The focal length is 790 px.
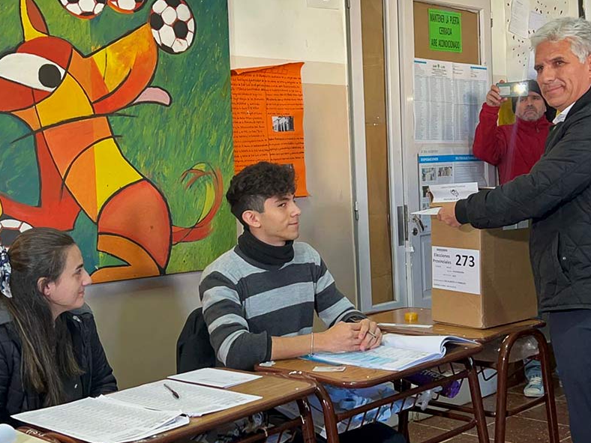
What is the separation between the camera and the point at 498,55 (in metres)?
4.26

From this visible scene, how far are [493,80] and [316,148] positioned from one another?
1.36 m

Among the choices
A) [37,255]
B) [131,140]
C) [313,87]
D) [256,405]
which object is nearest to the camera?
[256,405]

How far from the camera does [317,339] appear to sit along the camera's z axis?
7.34ft

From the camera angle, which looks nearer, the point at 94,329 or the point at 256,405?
the point at 256,405

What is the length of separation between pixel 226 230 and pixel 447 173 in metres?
1.42

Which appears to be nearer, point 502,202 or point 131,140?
point 502,202

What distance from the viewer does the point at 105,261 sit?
272 cm

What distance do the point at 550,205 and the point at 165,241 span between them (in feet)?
4.47

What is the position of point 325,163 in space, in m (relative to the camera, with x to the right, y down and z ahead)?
(0.13, -0.25, 3.43)

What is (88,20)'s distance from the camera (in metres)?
2.65

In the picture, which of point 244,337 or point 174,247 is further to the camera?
point 174,247

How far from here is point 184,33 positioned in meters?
2.89

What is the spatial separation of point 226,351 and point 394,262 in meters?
1.77

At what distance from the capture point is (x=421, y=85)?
12.6 ft

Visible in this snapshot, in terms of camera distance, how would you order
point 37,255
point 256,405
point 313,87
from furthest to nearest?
point 313,87 > point 37,255 > point 256,405

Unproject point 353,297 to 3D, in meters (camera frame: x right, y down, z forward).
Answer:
(0.26, 0.34, 3.57)

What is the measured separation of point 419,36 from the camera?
12.6ft

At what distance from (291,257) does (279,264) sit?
0.18 feet

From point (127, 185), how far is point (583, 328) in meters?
1.55

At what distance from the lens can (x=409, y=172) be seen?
3.79m

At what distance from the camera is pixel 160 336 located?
2901 millimetres

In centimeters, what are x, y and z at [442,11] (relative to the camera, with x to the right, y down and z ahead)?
(74, -105, 395)
